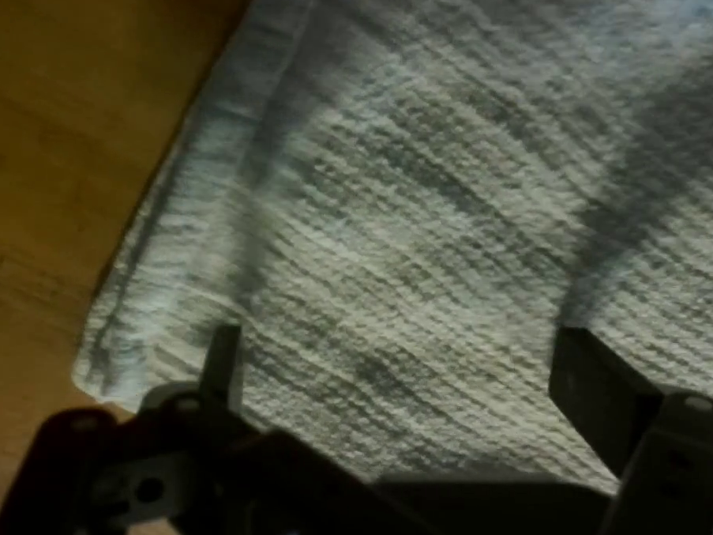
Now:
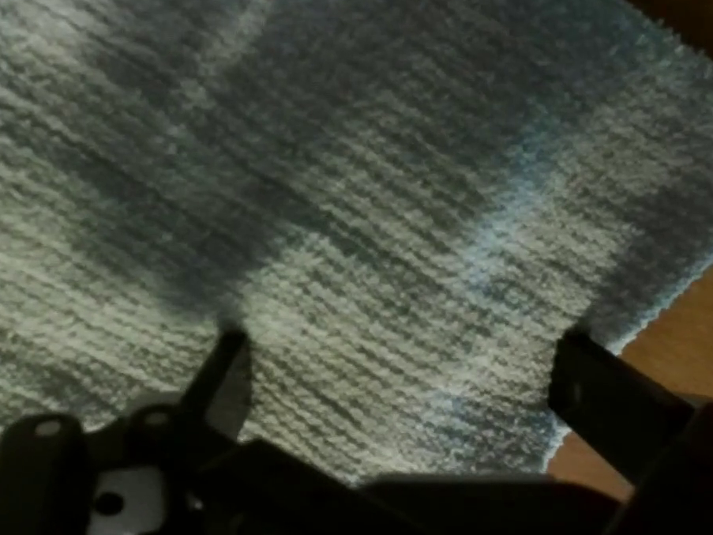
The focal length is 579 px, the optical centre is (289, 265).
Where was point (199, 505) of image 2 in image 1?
on the gripper
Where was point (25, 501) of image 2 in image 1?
on the gripper
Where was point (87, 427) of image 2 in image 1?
on the gripper
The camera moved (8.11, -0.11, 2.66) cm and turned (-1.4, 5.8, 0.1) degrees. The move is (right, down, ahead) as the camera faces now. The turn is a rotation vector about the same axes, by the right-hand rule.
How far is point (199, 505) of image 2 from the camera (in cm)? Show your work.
Same point in image 1: it moves with the camera, so can't triangulate
Depth by eye ≈ 11.4 cm
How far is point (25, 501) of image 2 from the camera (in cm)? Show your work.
Same point in image 1: it moves with the camera, so can't triangulate
Depth by eye ≈ 8.8 cm
